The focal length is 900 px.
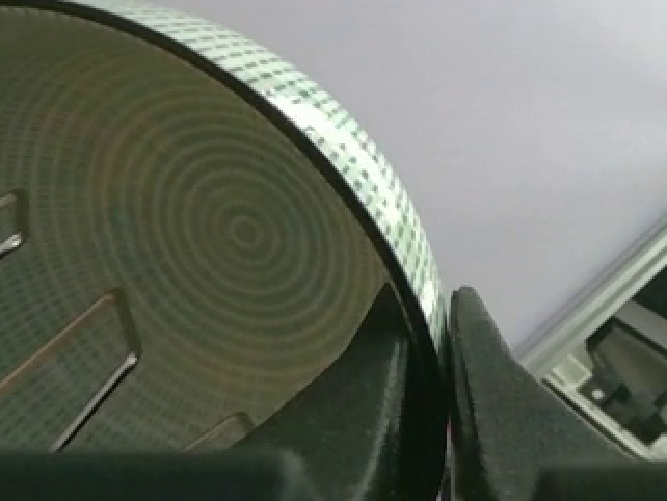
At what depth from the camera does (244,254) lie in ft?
0.549

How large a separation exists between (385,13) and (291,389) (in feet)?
2.202

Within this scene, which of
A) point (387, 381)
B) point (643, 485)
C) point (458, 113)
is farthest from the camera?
point (458, 113)

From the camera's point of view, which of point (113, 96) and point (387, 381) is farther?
point (113, 96)

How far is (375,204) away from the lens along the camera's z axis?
0.114m

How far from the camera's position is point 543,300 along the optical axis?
93.7cm

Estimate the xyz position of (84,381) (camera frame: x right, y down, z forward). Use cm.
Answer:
(-4.7, 2.5, 18.0)

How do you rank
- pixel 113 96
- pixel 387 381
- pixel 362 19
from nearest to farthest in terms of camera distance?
1. pixel 387 381
2. pixel 113 96
3. pixel 362 19

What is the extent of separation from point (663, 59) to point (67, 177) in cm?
84.5

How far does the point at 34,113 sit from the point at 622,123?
32.69 inches

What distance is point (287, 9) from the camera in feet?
2.530

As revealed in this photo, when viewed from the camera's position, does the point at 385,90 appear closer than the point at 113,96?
No

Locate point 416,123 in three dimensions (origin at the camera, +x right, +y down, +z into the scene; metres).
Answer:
(0.079, -0.120, 0.837)

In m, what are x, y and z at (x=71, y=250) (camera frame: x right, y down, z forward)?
(-0.047, 0.000, 0.171)

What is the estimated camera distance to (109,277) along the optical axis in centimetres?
17.4

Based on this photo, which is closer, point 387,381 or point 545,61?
point 387,381

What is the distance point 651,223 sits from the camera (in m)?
0.947

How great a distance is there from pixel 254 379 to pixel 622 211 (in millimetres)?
826

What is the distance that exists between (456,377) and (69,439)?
10.5cm

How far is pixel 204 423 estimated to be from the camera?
17.9 centimetres

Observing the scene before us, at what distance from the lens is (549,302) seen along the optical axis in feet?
3.085

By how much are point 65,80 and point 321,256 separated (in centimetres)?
5.1

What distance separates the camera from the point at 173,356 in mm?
179
